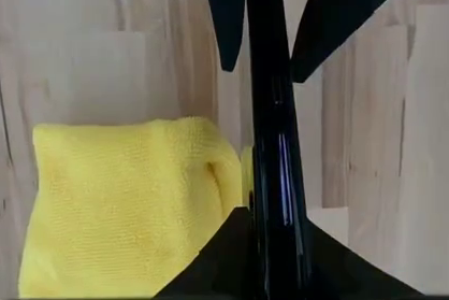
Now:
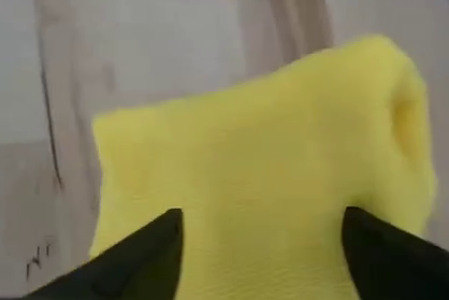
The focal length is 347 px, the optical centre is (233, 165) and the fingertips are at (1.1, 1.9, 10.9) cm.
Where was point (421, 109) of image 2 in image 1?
[223, 166]
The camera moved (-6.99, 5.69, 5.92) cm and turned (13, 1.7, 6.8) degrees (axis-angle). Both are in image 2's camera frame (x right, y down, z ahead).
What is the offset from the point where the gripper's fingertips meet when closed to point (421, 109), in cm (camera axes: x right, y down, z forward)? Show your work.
Same point in image 1: (223, 166)
Lens distortion: small
With the camera's turn undone = (223, 166) rotated by (-13, -1.7, -6.8) degrees = (217, 248)
Shift in x = 217 - 421 = -204 px
Pixels from centre = 217 - 233 = -16 px
Depth = (focal length · move right - pixels from centre · move ahead) / shift = (347 · (-6.99) - (-16) · 5.92) / (-204) = (-2425.53 - (-94.72)) / (-204) = -2330.81 / (-204) = 11.4 cm
Right of the camera = (x - centre x) · depth / focal length = (421 - 233) · 11.4 / 347 = 6.2 cm
Down from the camera = (y - centre y) · depth / focal length = (109 - 165) · 11.4 / 347 = -1.8 cm
From the fingertips = (right, down, depth) - fingertips = (6.2, -1.8, 11.4) - (1.1, 1.9, 10.9) = (5.1, -3.7, 0.5) cm
Between the fingers? no
